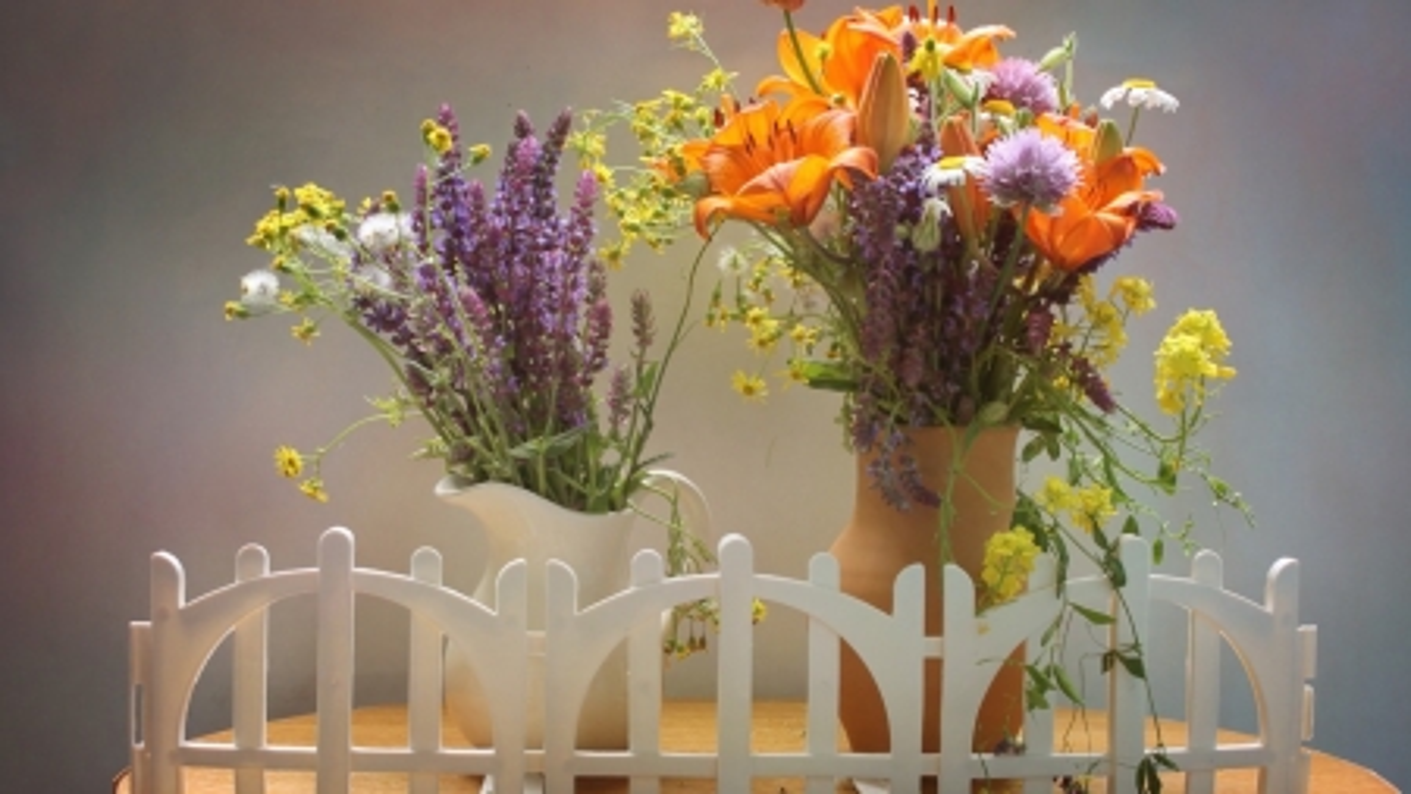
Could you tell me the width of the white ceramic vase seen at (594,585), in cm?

16 centimetres

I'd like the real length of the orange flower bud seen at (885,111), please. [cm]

7 centimetres

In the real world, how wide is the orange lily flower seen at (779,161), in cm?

11 centimetres

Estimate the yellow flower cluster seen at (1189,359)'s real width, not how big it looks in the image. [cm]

5 centimetres

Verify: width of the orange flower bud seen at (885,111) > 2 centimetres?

yes

